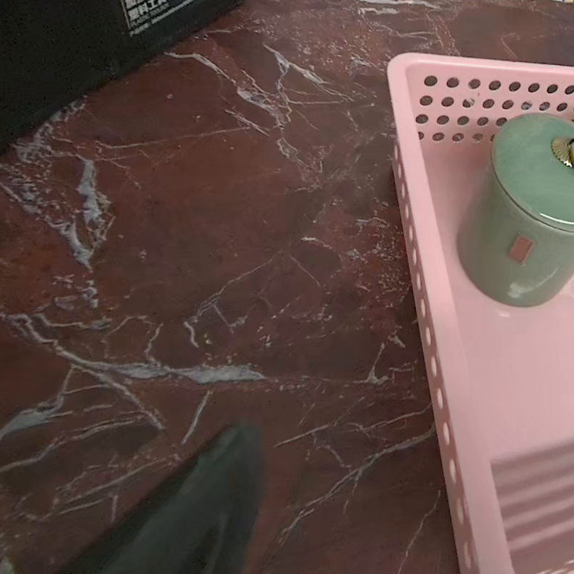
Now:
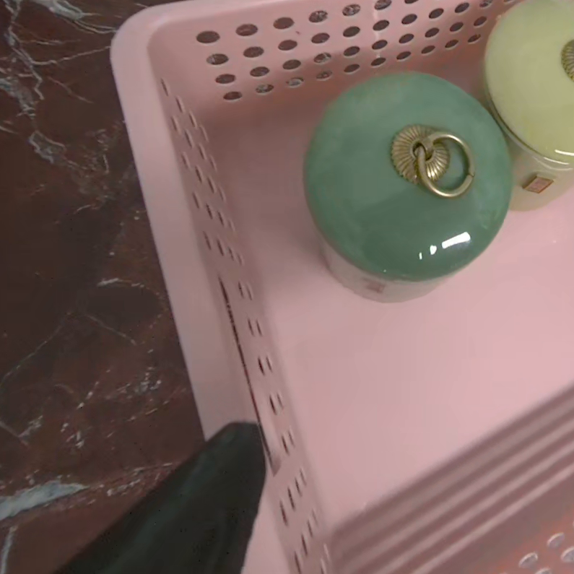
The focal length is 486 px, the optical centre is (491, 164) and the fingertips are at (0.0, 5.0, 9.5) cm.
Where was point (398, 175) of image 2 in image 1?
[556, 158]
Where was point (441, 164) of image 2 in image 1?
out of view
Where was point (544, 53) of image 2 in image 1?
out of view
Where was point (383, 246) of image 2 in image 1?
[542, 201]
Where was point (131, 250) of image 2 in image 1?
[327, 223]
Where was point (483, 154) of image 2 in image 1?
out of view
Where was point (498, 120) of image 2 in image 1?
out of view
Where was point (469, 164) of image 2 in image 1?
out of view
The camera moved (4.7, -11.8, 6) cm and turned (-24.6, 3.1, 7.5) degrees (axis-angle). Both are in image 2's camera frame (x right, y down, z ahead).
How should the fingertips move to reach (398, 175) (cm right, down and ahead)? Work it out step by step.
Match in image 1: (556, 158)
Lens distortion: small
Without the rotation = (556, 158) rotated by (24.6, -3.1, -7.5) degrees = (518, -73)
Shift in y = -73 − 175 = -248 px
Pixels from centre = -73 − 164 = -237 px
Depth = (focal length × move down − pixels from centre × move ahead) / shift = (486 × (-11.8) − (-237) × 6) / (-248) = (-5734.8 − (-1422)) / (-248) = -4312.8 / (-248) = 17.4 cm
Right of the camera = (x − centre x) × depth / focal length = (398 − 491) × 17.4 / 486 = -3.3 cm
Down from the camera = (y − centre y) × depth / focal length = (175 − 164) × 17.4 / 486 = 0.4 cm
From the fingertips = (right, down, depth) − fingertips = (-3.3, 0.4, 17.4) − (0.0, 5.0, 9.5) = (-3.3, -4.6, 7.9) cm
If I closed now, would that point be between the fingertips? no
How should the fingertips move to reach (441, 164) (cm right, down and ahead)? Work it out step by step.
Match in image 1: out of view, so can't triangulate
Depth by eye ≈ 18.0 cm
Right of the camera = (x − centre x) × depth / focal length = (441 − 491) × 18.0 / 486 = -1.9 cm
Down from the camera = (y − centre y) × depth / focal length = (164 − 164) × 18.0 / 486 = 0.0 cm
From the fingertips = (right, down, depth) − fingertips = (-1.9, 0.0, 18.0) − (0.0, 5.0, 9.5) = (-1.9, -5.0, 8.5) cm
If I closed now, would that point be between the fingertips? no
